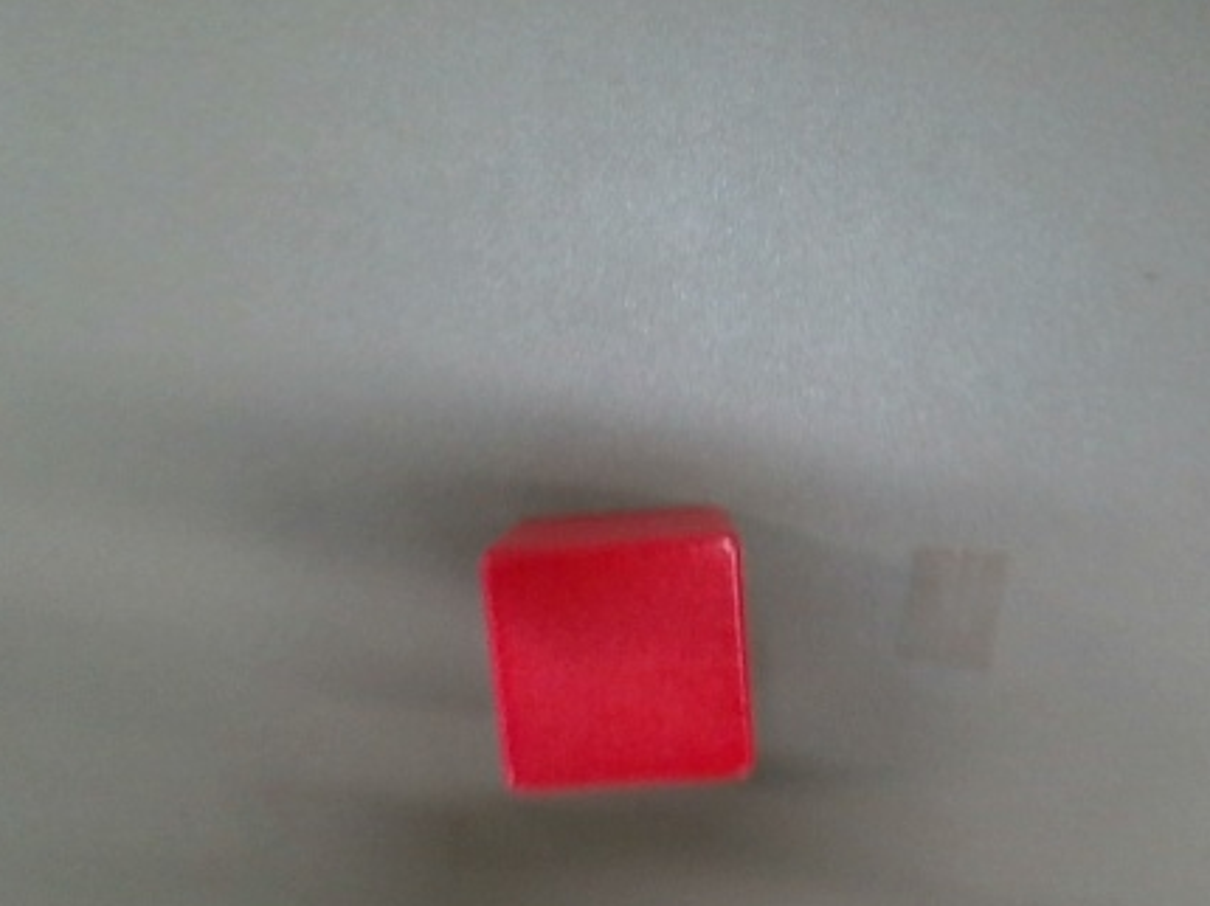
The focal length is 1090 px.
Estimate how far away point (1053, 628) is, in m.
0.265
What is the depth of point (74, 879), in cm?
27.7
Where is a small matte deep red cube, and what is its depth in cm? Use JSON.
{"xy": [614, 611], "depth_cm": 21.5}
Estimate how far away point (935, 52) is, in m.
0.238
